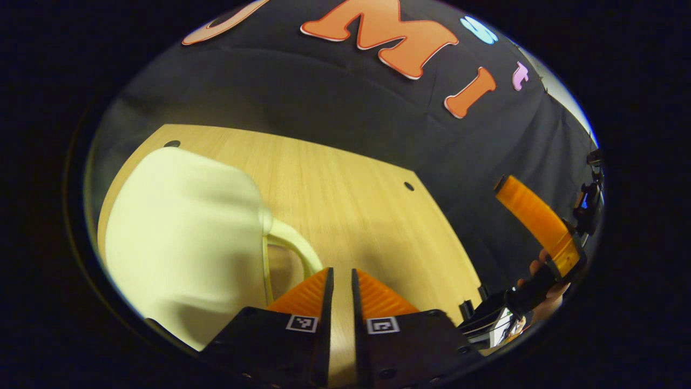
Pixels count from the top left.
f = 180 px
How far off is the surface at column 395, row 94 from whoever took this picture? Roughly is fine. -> 44 centimetres.
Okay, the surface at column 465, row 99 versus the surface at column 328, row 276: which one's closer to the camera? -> The surface at column 328, row 276.
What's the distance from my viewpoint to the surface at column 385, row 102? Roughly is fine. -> 47 centimetres.
